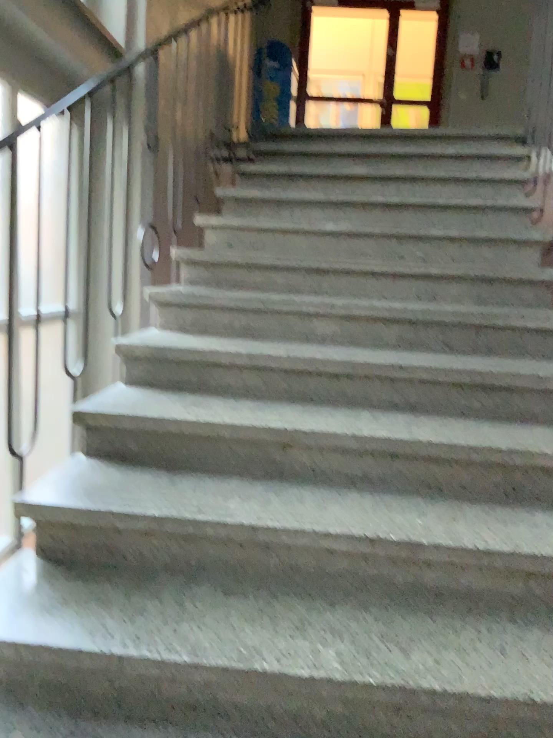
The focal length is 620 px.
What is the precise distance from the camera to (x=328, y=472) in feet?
5.79

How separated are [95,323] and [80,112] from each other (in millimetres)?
931

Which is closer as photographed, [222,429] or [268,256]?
[222,429]

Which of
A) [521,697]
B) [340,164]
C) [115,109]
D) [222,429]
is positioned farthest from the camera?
[340,164]

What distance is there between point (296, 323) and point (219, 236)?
2.64 ft

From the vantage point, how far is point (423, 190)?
126 inches

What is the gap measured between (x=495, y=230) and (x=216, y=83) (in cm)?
153

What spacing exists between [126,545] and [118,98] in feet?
6.82

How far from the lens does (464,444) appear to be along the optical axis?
1.74m

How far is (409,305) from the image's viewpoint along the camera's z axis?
2.37 m

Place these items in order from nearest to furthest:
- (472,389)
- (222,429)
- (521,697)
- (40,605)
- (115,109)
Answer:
(521,697) → (40,605) → (222,429) → (472,389) → (115,109)

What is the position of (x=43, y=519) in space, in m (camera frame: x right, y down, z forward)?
(-0.59, 0.40, 1.57)

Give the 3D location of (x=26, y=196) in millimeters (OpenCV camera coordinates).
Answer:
(-979, -646, 2414)

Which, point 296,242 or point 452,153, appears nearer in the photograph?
point 296,242

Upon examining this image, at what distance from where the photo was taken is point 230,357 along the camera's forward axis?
207 centimetres

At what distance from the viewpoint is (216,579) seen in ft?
5.02

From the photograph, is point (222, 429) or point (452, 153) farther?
point (452, 153)

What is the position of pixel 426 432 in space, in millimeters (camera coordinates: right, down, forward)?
(449, 213, 1831)

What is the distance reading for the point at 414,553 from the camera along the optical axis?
146 cm

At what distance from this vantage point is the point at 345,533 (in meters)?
1.50

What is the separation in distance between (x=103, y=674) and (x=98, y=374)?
4.23 ft

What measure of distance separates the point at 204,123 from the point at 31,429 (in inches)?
65.0

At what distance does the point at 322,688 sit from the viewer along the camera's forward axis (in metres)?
1.20
